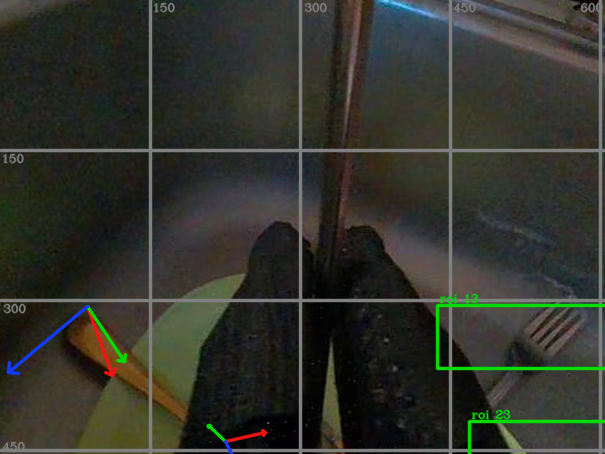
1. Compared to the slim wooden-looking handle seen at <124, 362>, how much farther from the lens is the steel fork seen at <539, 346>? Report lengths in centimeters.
10.3
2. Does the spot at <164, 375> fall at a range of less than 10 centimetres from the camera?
No
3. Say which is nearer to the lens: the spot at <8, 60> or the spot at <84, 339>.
spot at <8, 60>
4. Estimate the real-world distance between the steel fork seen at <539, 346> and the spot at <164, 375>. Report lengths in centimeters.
24.9
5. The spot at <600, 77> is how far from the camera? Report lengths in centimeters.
25.0
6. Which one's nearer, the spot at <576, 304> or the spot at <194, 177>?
spot at <194, 177>
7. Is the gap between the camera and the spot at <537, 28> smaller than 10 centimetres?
No
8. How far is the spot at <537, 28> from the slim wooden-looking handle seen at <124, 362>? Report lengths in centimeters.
28.4
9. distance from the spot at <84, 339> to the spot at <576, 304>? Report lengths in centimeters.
31.2
